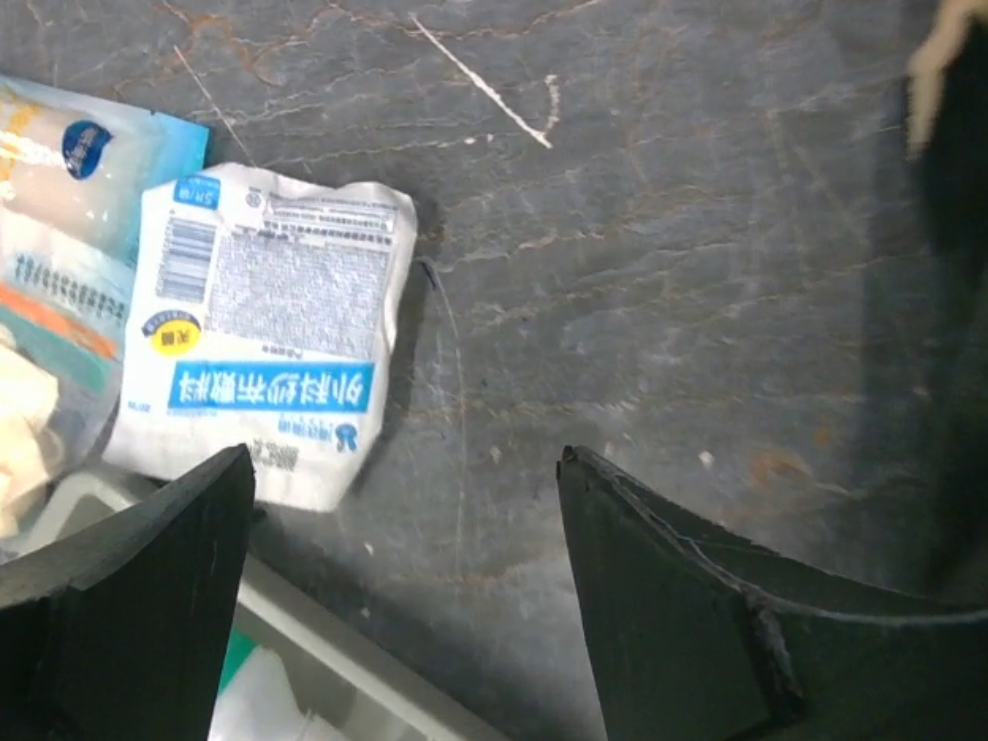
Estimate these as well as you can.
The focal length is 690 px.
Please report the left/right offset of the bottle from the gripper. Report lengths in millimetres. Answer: 46 millimetres to the left
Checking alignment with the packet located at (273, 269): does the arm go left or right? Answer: Left
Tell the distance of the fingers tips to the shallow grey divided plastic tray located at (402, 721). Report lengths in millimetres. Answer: Approx. 132 millimetres
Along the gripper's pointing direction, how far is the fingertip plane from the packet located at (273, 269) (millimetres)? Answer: Approx. 95 millimetres
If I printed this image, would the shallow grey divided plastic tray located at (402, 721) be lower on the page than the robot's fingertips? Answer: Yes
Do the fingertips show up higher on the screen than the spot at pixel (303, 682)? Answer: Yes
